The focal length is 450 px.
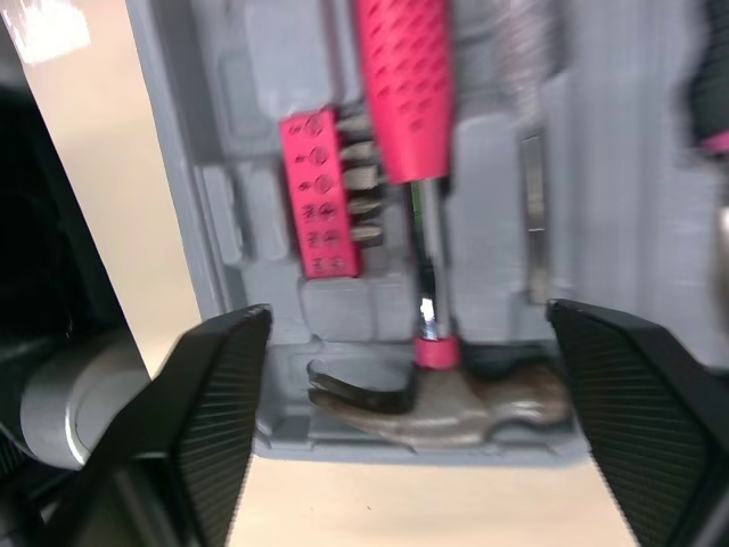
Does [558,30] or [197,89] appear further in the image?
[197,89]

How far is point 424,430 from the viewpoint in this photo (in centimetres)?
13.6

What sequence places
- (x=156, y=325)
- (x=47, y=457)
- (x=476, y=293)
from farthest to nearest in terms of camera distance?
(x=47, y=457), (x=156, y=325), (x=476, y=293)

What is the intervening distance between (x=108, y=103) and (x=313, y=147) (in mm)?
88

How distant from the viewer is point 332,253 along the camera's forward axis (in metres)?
0.135

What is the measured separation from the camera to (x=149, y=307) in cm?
18.1

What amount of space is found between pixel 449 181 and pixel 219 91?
0.252 ft

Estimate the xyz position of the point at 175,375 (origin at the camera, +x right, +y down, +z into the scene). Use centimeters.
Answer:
(-2.8, 1.5, 6.6)

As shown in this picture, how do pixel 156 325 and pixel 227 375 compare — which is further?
pixel 156 325

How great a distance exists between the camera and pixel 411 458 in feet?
0.483

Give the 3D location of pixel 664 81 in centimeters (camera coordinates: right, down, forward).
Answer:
(7.0, -4.6, 10.5)

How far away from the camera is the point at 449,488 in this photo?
0.171 m

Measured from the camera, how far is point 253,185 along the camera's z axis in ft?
0.450

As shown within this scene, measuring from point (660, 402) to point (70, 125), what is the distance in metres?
0.198

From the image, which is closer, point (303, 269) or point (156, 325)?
point (303, 269)

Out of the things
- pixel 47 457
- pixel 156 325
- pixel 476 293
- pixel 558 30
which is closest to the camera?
pixel 558 30

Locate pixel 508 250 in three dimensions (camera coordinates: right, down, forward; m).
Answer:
(0.039, -0.007, 0.125)

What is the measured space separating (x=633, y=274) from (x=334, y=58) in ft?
0.321

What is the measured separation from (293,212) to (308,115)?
0.096 feet

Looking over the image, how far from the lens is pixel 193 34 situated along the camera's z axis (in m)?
0.132

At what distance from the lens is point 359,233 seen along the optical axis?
133 millimetres

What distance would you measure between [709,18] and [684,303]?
0.068m

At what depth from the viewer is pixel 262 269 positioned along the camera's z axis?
0.147m
